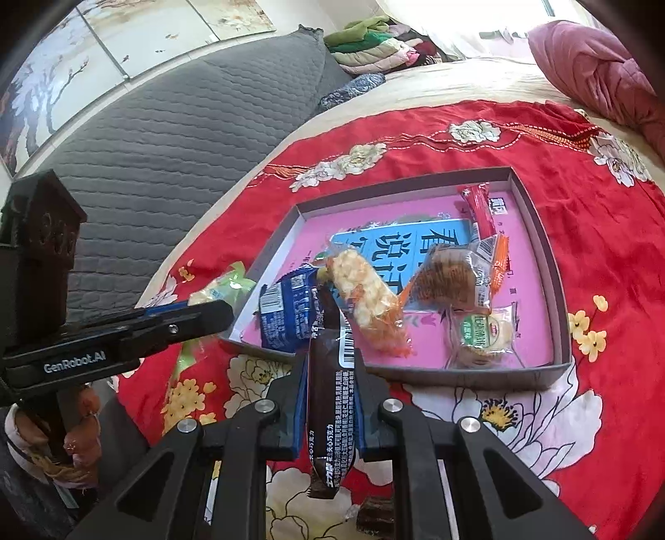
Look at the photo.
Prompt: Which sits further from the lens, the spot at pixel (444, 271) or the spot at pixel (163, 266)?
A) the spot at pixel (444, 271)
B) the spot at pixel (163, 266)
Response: B)

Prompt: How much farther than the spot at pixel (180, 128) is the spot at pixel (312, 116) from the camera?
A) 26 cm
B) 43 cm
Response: B)

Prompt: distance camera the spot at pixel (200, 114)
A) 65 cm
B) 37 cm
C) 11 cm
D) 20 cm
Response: A)

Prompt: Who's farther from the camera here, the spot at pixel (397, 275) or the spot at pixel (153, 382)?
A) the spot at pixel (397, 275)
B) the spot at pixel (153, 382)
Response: B)

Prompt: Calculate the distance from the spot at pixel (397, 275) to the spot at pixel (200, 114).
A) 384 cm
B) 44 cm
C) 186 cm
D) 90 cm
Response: D)

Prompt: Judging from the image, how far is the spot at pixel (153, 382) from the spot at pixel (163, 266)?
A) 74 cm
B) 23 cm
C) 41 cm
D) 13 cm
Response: C)

